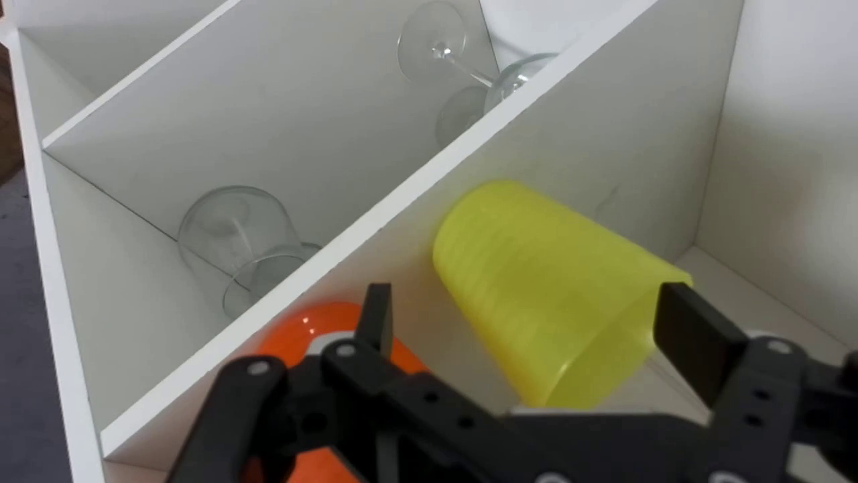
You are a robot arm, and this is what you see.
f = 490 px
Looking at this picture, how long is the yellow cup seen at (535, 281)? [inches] 3.8 inches
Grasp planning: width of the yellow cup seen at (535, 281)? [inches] 2.6 inches
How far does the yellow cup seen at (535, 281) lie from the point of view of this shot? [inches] 6.9 inches
